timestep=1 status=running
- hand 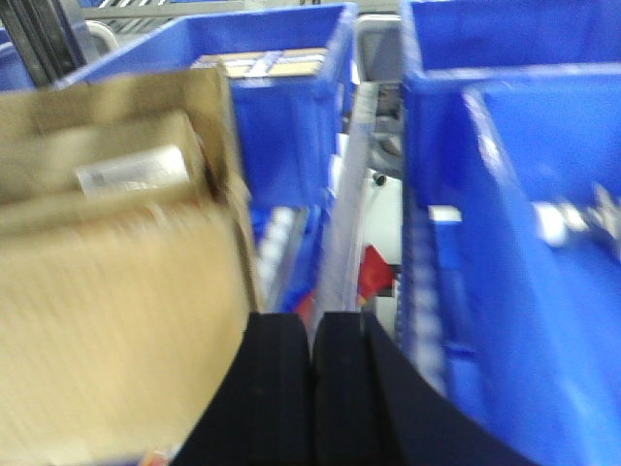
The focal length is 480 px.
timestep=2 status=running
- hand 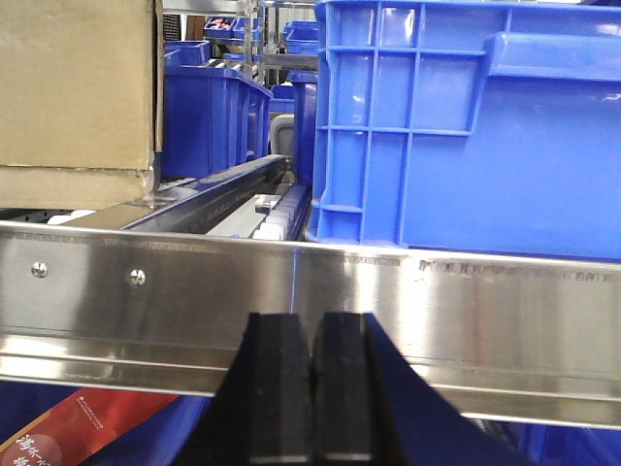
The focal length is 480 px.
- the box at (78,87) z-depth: 408 mm.
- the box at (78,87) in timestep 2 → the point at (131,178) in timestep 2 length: 86 mm.
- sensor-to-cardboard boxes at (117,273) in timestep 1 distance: 245 mm.
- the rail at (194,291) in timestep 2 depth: 267 mm.
